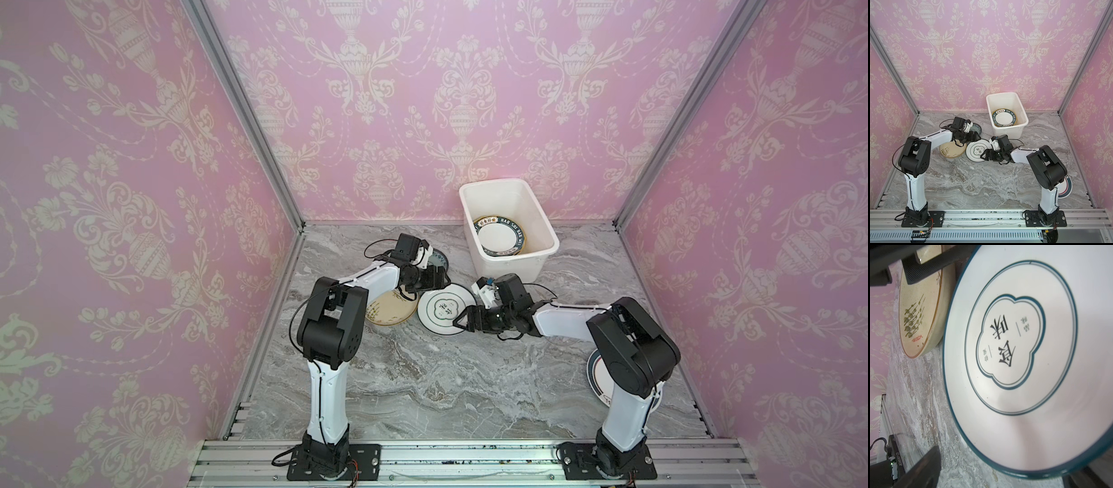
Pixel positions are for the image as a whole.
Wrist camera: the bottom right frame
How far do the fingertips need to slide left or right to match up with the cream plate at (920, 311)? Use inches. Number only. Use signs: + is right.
-5.3
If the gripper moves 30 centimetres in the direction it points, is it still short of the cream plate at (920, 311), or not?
nope
